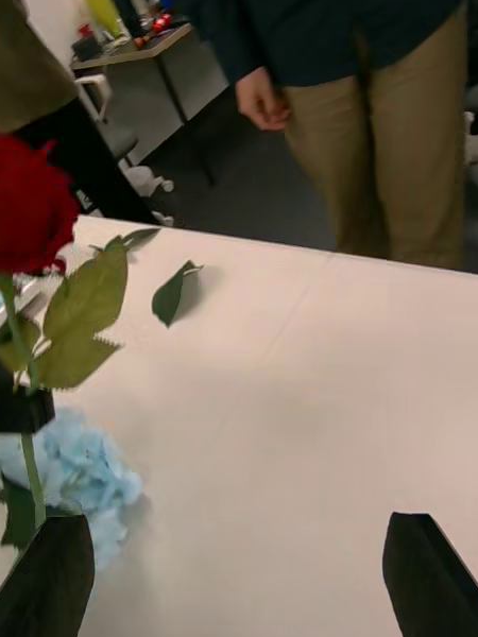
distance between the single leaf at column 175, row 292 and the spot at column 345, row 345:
24.9 centimetres
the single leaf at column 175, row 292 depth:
58.1 centimetres
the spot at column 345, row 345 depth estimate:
45.0 centimetres
